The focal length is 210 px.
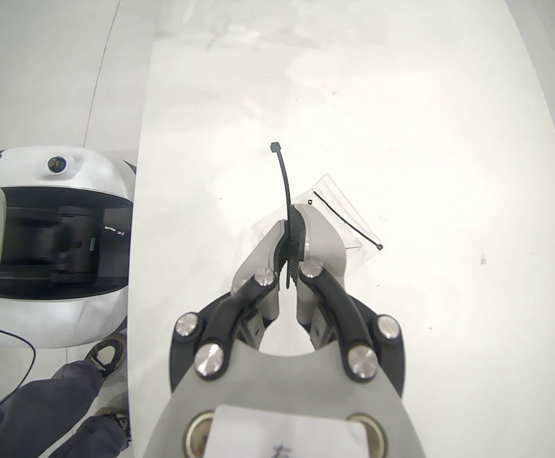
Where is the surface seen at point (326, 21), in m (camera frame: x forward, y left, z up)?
(0.280, -0.056, 0.280)

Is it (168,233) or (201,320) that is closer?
(201,320)

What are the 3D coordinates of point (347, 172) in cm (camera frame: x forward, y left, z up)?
(24.8, -7.4, 5.5)

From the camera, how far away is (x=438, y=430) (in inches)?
8.26

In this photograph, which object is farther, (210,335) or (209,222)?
(209,222)

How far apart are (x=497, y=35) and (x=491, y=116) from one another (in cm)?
16.8

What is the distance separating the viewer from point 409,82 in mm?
273

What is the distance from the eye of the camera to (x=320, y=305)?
0.080 m

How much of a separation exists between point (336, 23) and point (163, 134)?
0.933 ft

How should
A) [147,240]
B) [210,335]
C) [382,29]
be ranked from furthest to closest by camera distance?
[382,29] > [147,240] > [210,335]

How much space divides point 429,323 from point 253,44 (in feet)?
1.352

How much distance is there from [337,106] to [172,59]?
22.7cm

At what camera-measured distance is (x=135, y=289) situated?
0.700 feet

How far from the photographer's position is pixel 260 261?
0.318ft

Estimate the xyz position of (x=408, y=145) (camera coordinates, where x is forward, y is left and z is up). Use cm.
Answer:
(25.9, -15.5, 9.2)

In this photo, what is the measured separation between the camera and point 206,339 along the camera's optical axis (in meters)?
0.063

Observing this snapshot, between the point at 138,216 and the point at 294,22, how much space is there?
33.0 centimetres

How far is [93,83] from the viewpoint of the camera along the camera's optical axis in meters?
0.888

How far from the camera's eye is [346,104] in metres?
0.262

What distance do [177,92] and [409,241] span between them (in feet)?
1.111

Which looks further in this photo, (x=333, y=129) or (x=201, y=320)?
(x=333, y=129)

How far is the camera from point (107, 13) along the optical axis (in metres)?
0.947

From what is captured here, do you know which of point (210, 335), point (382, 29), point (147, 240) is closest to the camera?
point (210, 335)
